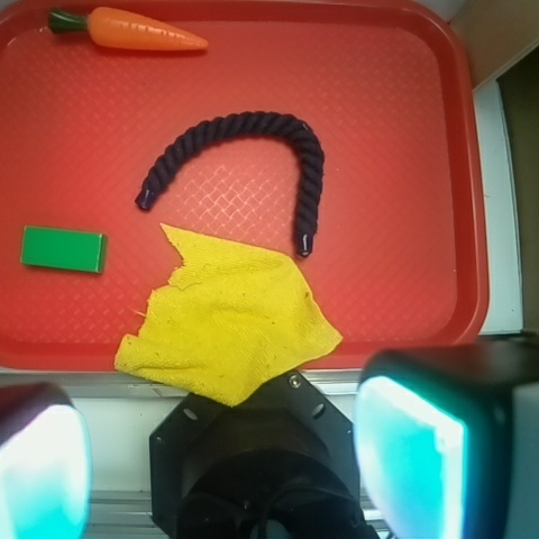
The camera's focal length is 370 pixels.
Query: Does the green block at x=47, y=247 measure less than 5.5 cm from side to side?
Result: Yes
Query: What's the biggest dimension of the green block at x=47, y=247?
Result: 6.1 cm
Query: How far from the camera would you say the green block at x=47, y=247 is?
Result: 26.8 cm
